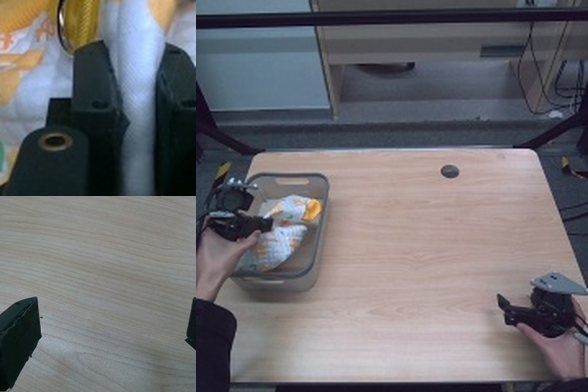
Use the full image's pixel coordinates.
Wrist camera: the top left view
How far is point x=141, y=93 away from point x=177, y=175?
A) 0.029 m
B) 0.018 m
B
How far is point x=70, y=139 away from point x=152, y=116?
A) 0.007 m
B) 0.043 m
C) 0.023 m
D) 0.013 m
C
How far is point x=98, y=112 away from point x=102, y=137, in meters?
0.005 m
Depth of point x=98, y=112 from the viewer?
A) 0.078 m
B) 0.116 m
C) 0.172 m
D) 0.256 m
A
